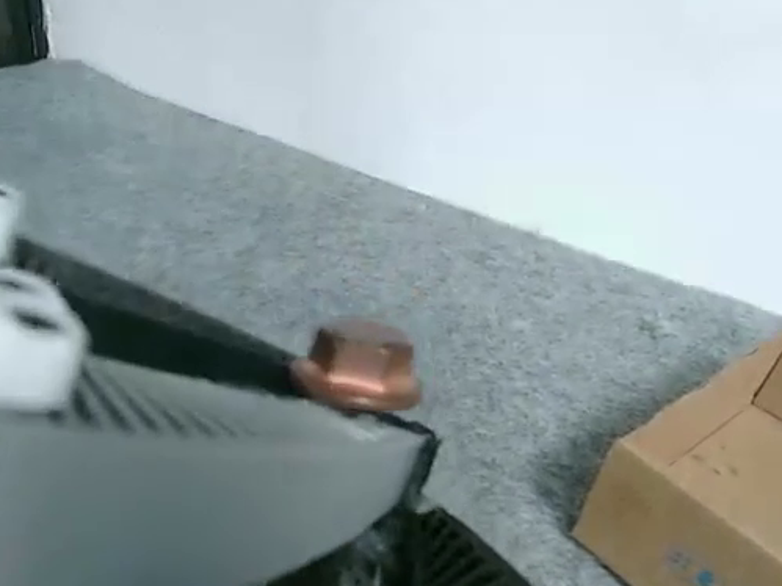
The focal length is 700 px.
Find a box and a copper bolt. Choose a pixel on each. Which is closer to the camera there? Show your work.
Box: pixel (762, 575), depth ≈ 20.9 cm
Copper bolt: pixel (359, 364), depth ≈ 11.4 cm
Comparison: 11.4 < 20.9
Answer: copper bolt
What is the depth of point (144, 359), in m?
0.105
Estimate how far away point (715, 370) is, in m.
0.377
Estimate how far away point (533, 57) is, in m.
0.441
